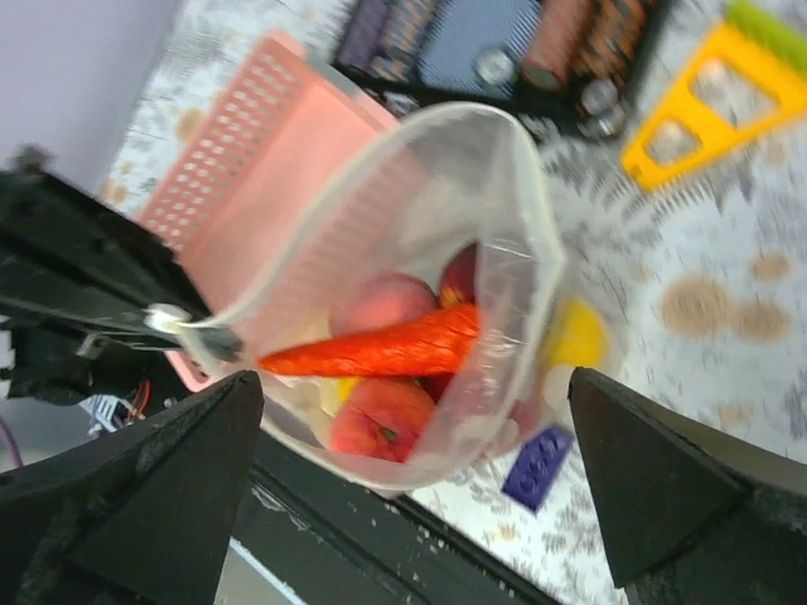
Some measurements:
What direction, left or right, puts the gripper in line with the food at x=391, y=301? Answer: Left
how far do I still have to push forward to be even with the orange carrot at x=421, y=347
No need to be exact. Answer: 9 centimeters
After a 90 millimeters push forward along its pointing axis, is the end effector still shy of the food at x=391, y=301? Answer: Yep
